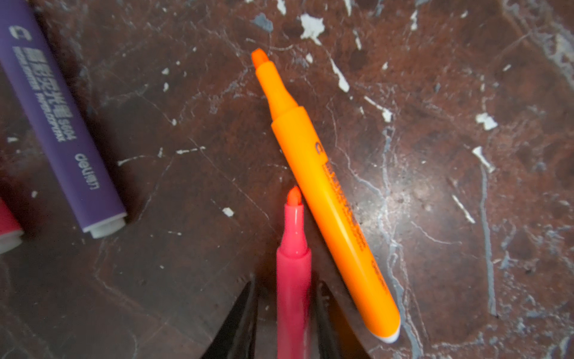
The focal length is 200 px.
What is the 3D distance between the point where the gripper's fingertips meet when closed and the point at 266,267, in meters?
0.014

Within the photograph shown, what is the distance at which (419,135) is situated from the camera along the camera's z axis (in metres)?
0.086

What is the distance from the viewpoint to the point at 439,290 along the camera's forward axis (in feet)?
0.308

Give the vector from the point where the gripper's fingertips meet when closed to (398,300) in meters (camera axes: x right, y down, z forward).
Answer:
(0.053, 0.004, 0.000)

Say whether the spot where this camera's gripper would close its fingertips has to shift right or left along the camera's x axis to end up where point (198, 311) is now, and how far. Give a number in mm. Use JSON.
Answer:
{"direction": "left", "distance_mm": 45}

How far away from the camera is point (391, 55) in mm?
83

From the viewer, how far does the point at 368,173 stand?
8.9cm

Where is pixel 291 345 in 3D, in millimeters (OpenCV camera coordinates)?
(2, 68, 87)

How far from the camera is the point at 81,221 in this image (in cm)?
8.4

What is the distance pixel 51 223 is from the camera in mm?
101

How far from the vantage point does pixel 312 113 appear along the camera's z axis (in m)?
0.087

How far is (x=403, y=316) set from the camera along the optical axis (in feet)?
0.316

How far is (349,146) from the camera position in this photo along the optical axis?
88mm

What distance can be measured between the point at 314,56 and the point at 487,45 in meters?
0.069

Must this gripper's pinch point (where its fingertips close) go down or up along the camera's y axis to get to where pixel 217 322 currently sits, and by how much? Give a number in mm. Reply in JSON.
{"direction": "down", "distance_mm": 18}

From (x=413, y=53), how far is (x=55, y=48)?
156mm

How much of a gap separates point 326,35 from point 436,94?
0.051 meters

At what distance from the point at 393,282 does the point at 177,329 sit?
4.35 inches

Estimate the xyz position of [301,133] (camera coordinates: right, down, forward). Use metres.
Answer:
(0.006, -0.016, 0.077)

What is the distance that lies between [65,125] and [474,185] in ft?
0.576

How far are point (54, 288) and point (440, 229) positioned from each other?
0.194m

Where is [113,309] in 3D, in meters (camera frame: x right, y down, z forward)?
(-0.090, 0.064, 0.105)
